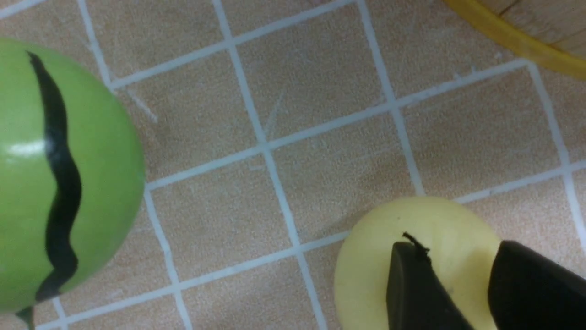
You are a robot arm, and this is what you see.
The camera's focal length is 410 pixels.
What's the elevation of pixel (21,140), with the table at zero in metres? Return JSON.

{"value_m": 0.062}

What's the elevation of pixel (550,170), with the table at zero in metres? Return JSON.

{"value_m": 0.000}

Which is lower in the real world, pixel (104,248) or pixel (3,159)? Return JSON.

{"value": "pixel (104,248)"}

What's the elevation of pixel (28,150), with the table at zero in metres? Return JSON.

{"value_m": 0.062}

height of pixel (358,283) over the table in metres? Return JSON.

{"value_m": 0.024}

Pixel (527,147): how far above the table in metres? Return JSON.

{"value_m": 0.000}

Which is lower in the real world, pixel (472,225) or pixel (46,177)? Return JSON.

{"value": "pixel (472,225)"}

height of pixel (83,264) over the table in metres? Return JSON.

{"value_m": 0.046}

